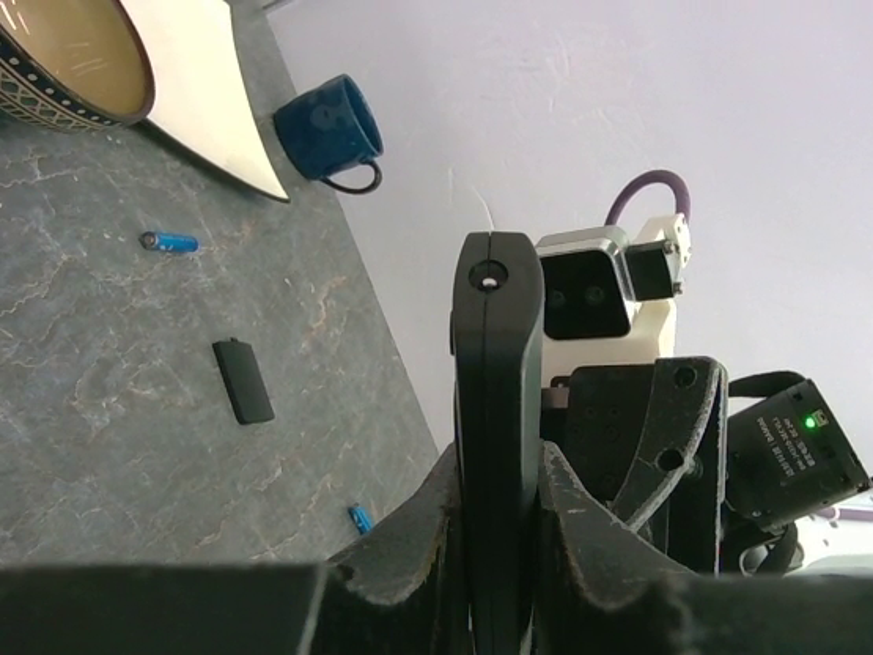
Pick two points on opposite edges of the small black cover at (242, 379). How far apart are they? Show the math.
Real size ≈ 5.8 cm
Edges: (230, 341), (257, 423)
Size in pixels = √((257 − 230)² + (423 − 341)²) = 86 px
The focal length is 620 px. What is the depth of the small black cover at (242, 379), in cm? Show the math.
Distance from the camera = focal length × real size ÷ size in pixels = 620 × 5.8 ÷ 86 = 41.8 cm
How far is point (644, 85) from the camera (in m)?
0.75
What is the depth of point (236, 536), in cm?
35.3
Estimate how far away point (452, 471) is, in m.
0.13
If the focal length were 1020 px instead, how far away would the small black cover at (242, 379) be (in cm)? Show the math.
Distance from the camera = focal length × real size ÷ size in pixels = 1020 × 5.8 ÷ 86 = 68.8 cm
